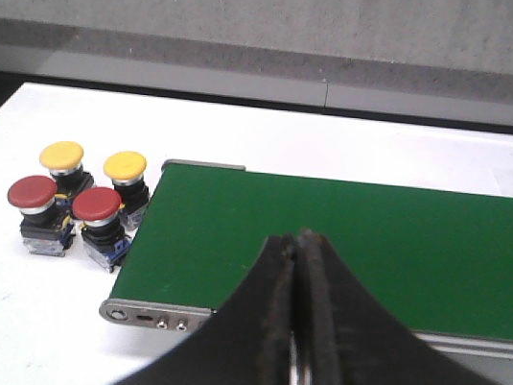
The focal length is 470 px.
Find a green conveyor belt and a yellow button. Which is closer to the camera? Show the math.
Green conveyor belt: at (468, 265), depth ≈ 38.3 cm
Yellow button: at (62, 155), depth ≈ 43.9 cm
Depths: 38.3 < 43.9
Answer: green conveyor belt
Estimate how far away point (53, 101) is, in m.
0.622
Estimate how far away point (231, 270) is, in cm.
36.4
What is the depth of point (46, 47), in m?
0.621
